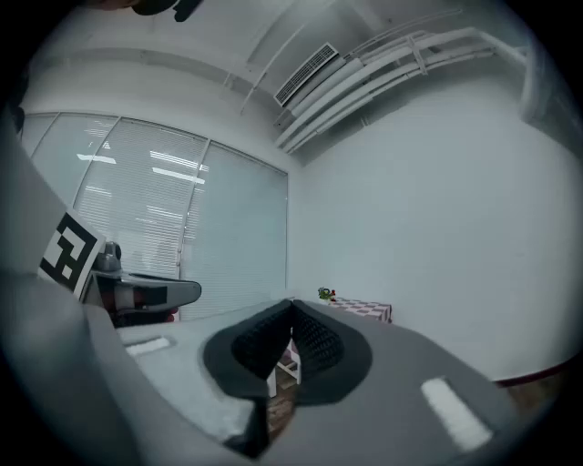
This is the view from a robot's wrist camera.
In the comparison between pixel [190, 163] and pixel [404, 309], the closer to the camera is pixel [404, 309].
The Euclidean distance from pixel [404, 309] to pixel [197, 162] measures 2190 mm.
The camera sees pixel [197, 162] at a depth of 1076 mm.
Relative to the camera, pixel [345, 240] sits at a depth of 1338 mm.
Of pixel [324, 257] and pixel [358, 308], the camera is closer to pixel [358, 308].
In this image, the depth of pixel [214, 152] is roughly 1208 mm.
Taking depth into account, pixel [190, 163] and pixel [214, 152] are 291 mm apart.
